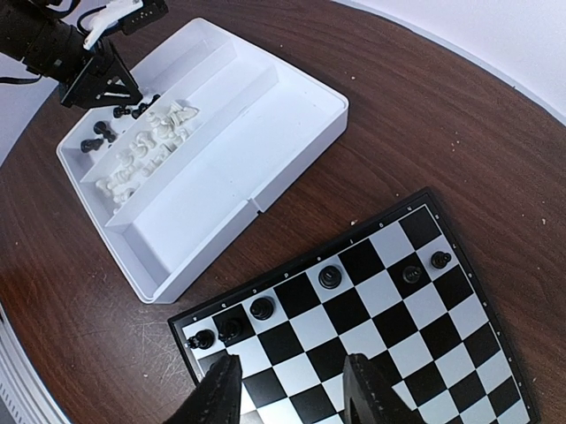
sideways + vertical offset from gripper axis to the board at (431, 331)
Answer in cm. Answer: Right 12.2 cm and down 10.0 cm.
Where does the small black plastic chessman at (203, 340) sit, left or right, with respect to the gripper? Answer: Left.
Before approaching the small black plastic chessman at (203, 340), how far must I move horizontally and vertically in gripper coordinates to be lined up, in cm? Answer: Left 7.6 cm and down 11.6 cm.
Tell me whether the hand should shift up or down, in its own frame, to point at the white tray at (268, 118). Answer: Up.
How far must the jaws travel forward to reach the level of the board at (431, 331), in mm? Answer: 102 mm.
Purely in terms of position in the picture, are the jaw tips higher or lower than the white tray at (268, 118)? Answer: Lower.
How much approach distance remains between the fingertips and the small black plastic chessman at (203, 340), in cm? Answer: 11.2 cm.
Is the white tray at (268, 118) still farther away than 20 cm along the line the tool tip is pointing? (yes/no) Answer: Yes.
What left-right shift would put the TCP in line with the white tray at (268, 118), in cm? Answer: Left 2.4 cm.
